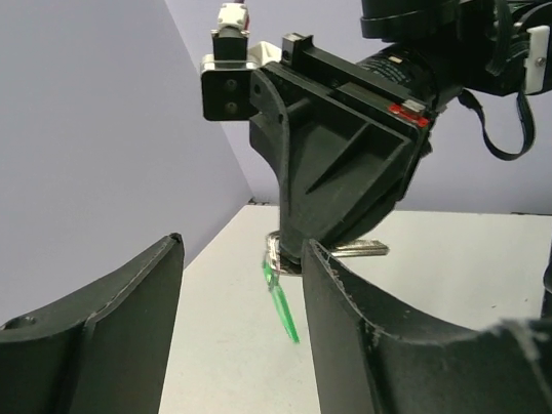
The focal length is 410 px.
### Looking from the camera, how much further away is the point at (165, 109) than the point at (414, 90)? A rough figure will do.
26 in

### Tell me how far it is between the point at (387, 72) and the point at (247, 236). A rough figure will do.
30 in

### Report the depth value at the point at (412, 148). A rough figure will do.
7 in

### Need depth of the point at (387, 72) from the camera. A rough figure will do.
9 in

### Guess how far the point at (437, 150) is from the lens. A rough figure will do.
31 in

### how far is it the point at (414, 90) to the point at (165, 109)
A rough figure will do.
30 in

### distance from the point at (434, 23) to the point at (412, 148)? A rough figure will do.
4 in

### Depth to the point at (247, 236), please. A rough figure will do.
38 in

